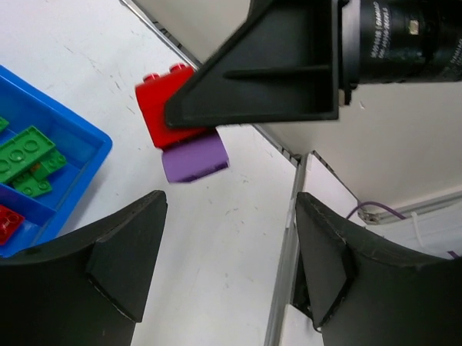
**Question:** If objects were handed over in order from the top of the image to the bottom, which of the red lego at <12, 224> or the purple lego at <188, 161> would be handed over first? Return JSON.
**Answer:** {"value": "the purple lego"}

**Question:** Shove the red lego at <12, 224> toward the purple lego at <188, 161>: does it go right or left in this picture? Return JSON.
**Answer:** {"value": "right"}

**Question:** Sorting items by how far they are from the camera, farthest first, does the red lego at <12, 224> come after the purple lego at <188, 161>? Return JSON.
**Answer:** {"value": "no"}

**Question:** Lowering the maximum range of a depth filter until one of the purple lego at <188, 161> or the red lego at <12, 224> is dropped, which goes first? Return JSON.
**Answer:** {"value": "the red lego"}

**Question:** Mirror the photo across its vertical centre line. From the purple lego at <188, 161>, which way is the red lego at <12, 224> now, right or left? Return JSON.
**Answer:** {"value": "right"}

